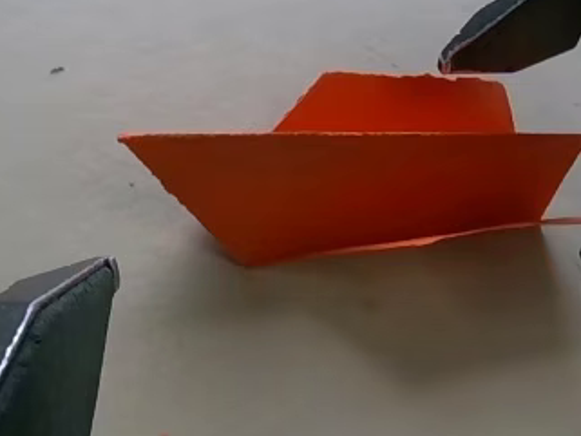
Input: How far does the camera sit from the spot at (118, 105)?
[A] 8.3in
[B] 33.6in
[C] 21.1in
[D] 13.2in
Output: A
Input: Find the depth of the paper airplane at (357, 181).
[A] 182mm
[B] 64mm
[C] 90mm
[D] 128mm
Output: A
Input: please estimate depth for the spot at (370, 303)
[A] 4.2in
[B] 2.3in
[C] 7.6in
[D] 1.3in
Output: C
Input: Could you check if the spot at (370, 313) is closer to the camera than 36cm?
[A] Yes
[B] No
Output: A
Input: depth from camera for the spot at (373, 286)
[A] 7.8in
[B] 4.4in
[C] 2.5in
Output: A
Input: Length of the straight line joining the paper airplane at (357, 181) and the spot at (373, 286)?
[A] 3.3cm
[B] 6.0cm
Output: A
